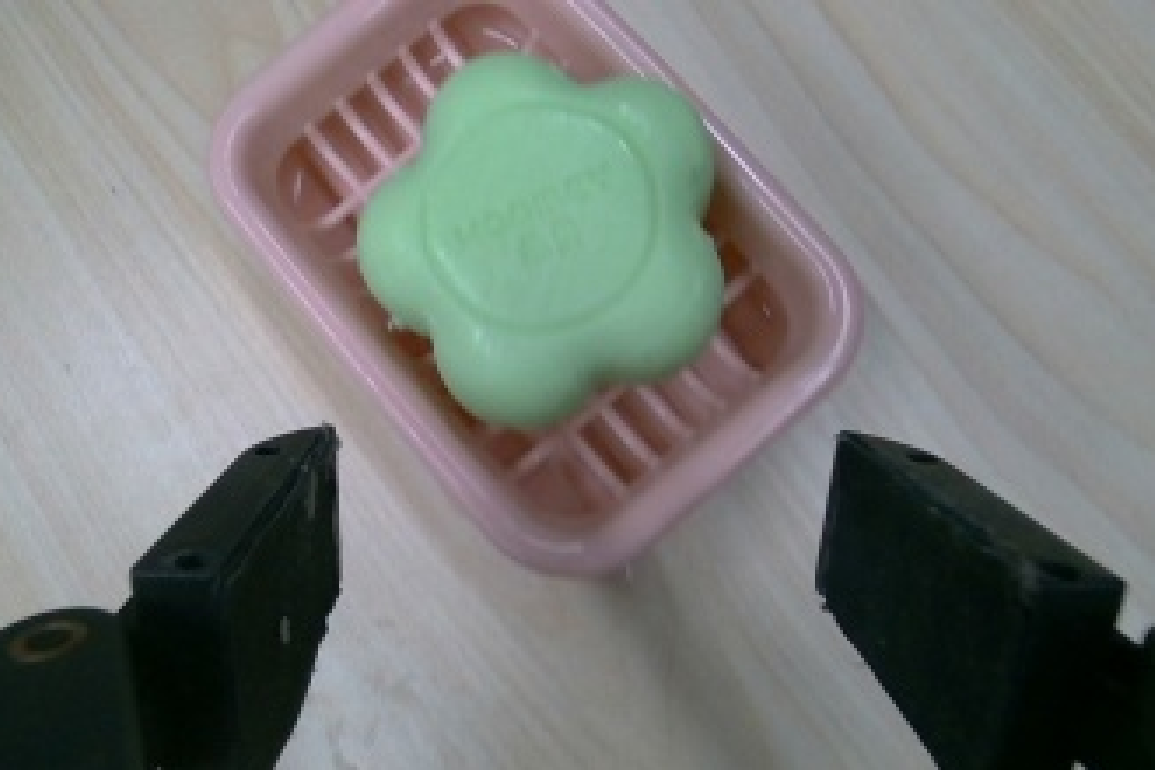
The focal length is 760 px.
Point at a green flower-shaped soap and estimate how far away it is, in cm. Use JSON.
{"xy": [544, 239], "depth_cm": 12.5}
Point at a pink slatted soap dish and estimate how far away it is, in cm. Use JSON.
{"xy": [799, 299], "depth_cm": 14.8}
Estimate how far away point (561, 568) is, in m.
0.141
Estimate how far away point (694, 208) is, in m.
0.126
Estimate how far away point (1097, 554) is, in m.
0.163
